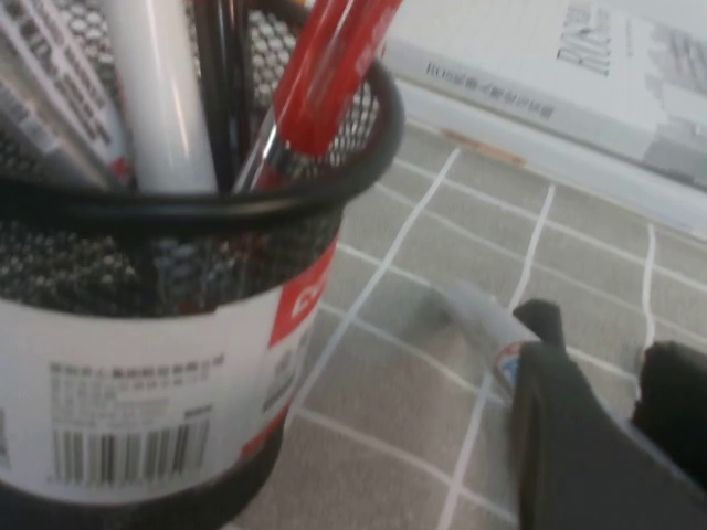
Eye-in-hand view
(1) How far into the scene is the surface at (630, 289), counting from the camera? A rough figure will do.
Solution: 269 millimeters
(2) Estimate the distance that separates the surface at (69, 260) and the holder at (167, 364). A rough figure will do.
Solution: 25 millimeters
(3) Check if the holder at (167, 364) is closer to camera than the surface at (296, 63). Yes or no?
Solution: yes
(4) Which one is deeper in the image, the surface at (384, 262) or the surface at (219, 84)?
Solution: the surface at (384, 262)
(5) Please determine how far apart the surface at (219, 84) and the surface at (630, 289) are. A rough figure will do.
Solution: 197 millimeters
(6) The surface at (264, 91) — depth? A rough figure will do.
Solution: 143 millimeters
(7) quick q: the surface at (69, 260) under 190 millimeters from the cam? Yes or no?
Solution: yes
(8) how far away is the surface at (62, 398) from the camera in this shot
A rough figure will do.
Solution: 105 millimeters
